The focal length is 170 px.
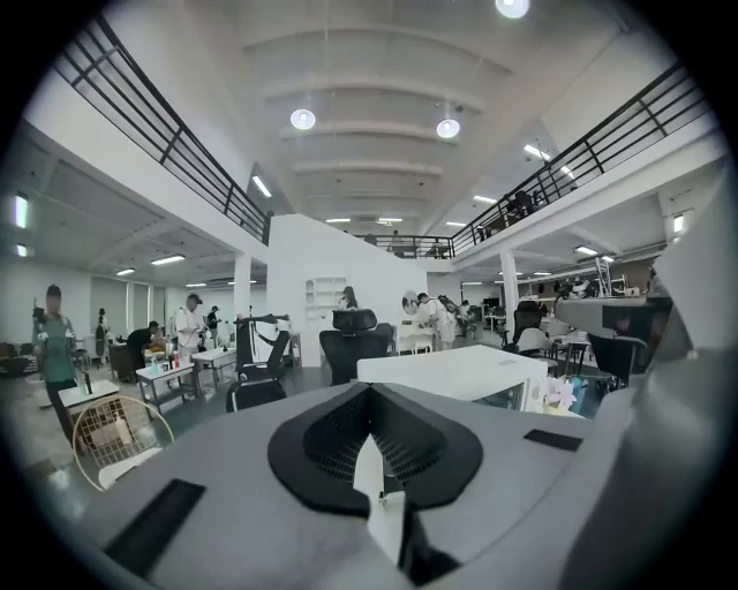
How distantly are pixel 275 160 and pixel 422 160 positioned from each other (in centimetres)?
506.8

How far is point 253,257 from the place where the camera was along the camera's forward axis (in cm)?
354.8

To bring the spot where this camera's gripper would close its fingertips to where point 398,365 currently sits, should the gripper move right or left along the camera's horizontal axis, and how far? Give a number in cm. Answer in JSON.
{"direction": "right", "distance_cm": 7.3}

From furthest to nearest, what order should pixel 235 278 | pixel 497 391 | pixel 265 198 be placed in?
pixel 265 198 → pixel 235 278 → pixel 497 391

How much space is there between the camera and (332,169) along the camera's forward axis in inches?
218.69

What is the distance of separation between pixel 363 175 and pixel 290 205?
308.3 cm

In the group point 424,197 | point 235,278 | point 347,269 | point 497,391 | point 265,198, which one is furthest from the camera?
point 424,197

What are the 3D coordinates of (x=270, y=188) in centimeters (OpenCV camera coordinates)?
(-373.3, -407.1, 550.4)

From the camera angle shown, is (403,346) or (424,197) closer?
(403,346)

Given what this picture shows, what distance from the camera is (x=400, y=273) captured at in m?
4.444

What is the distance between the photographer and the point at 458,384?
297mm

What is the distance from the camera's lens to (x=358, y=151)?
4.996 metres

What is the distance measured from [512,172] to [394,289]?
6.103m

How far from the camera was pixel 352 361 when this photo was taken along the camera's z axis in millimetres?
1286

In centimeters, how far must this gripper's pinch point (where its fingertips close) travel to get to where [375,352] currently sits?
119.8

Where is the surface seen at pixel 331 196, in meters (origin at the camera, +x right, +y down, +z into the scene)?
(-1.667, -4.475, 7.183)

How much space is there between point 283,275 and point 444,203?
6.597m

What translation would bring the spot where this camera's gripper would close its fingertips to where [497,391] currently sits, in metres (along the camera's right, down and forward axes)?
(0.251, 0.141, 0.164)

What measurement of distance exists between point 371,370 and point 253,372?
10.366 feet

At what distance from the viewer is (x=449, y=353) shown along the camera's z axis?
512 mm

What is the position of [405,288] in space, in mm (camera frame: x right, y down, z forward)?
(958, -157, 4427)

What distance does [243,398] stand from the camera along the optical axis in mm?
1098

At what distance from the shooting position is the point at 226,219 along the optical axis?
249.7 cm

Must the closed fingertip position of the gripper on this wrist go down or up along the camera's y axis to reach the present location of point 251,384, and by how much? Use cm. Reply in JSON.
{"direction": "down", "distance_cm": 65.9}

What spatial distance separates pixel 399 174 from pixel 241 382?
7.614 m

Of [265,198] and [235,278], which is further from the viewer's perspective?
[265,198]

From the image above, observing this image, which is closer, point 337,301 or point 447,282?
point 337,301
